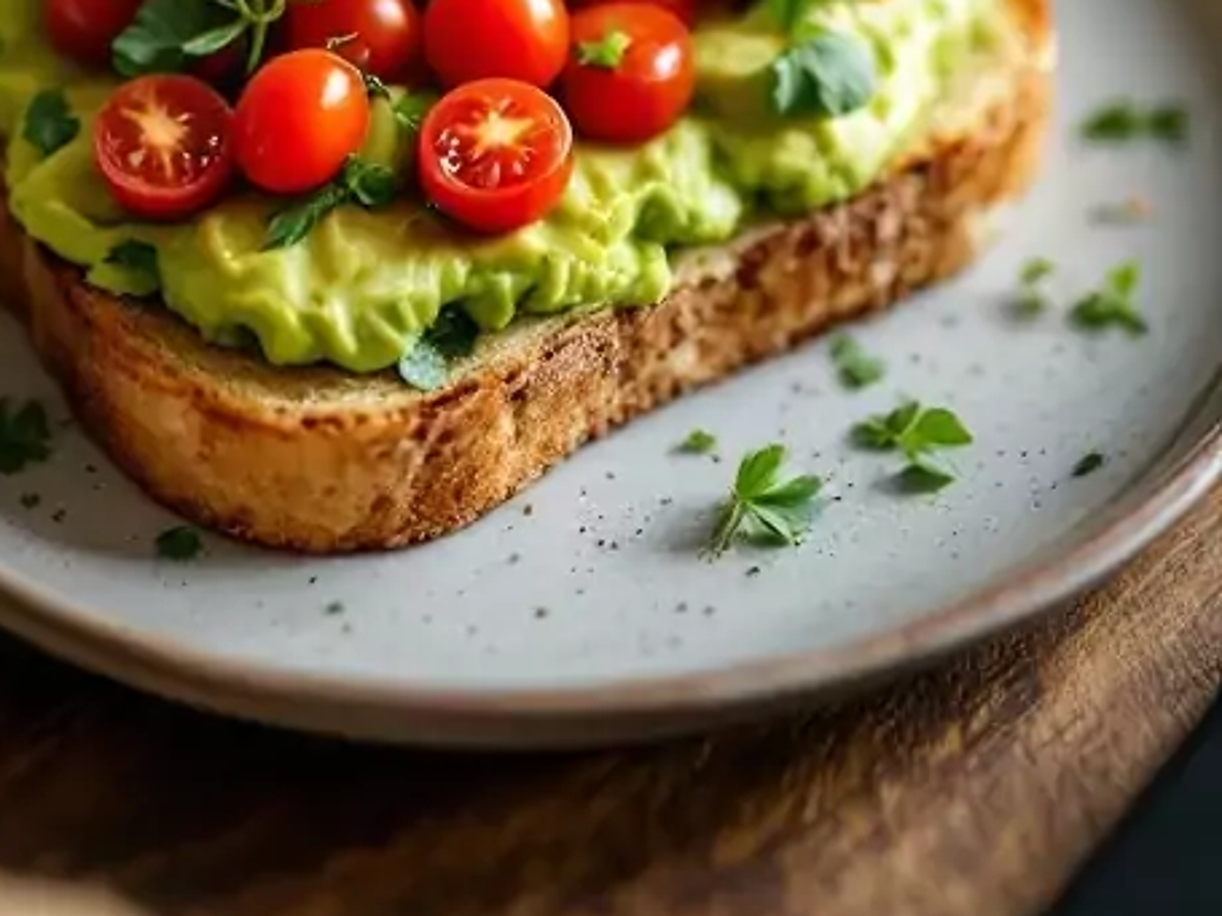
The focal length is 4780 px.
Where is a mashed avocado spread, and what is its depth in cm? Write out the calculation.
Location: (425, 248)
Opposite edges: (12, 192), (987, 44)
Span in pixels = √((987 - 12)² + (192 - 44)²) = 986 px
Actual span ≈ 11.5 cm
Distance from the camera = focal length × actual span / span in pixels = 4780 × 11.5 / 986 = 55.8 cm
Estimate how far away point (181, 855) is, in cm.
52.9
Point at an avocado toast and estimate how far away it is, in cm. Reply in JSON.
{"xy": [463, 65], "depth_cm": 55.9}
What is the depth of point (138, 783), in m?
0.536
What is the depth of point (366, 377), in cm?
54.8
